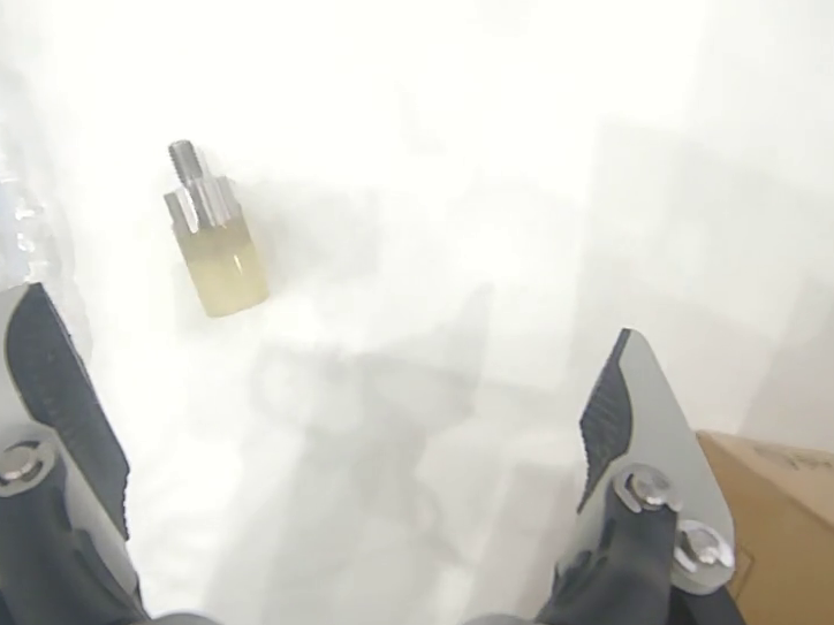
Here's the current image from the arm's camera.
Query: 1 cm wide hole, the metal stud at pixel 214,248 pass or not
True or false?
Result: false
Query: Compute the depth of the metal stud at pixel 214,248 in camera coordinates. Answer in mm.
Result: 195 mm, roughly.
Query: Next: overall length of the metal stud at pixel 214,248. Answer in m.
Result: 0.063 m.
